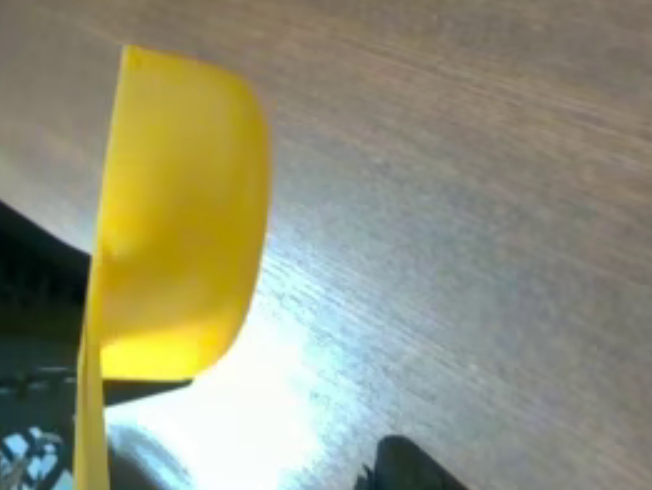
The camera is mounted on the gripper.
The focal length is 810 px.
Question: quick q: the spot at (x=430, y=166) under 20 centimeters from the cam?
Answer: no

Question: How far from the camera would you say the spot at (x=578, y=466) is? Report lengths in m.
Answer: About 0.298 meters from the camera.

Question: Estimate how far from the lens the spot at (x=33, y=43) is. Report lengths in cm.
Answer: The depth is 53.6 centimeters.

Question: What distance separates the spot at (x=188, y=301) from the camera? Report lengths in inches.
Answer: Close to 5.7 inches.

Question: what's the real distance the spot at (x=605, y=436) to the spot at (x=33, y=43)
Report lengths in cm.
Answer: Roughly 43.3 centimeters.

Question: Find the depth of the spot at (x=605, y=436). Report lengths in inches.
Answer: I'd say 11.5 inches.

